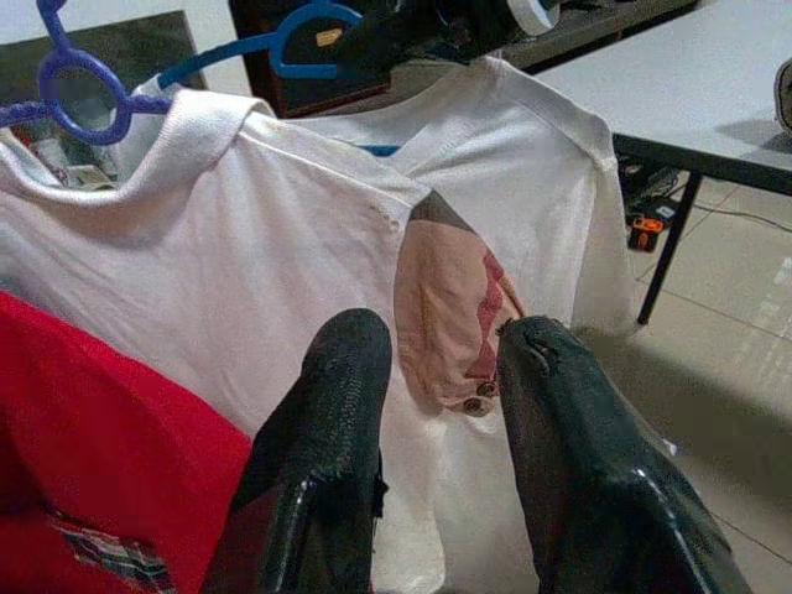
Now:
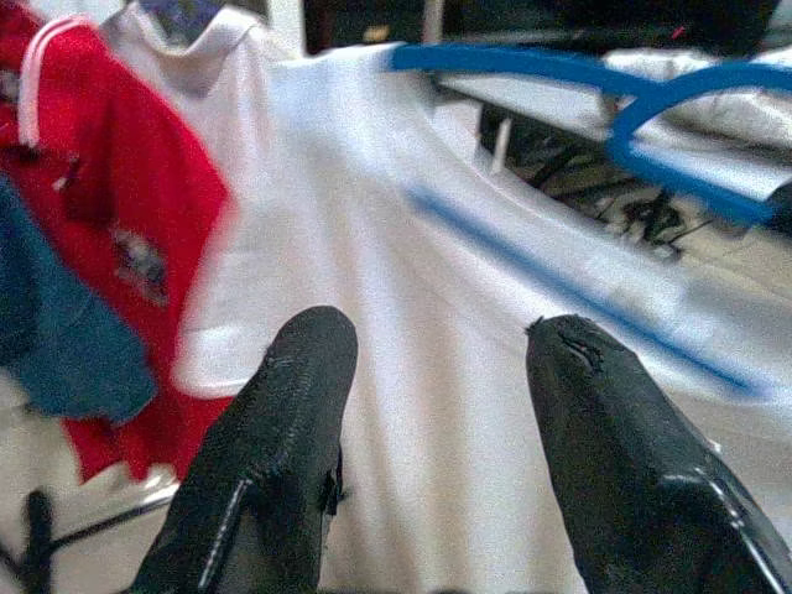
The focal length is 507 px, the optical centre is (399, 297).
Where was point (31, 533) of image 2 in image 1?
out of view
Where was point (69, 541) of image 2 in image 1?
out of view
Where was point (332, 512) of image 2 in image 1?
on the gripper
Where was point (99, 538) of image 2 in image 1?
out of view
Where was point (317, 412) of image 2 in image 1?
on the gripper
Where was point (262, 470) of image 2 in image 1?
on the gripper
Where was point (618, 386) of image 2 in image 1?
on the gripper
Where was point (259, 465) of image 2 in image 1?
on the gripper
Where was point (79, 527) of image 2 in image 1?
out of view
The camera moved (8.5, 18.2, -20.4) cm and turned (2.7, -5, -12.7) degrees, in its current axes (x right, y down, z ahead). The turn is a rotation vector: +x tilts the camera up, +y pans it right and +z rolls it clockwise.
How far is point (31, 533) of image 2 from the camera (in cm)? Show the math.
Same point in image 1: out of view, so can't triangulate
Depth ≈ 83.6 cm
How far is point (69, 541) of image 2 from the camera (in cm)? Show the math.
Same point in image 1: out of view, so can't triangulate
Depth ≈ 83.0 cm
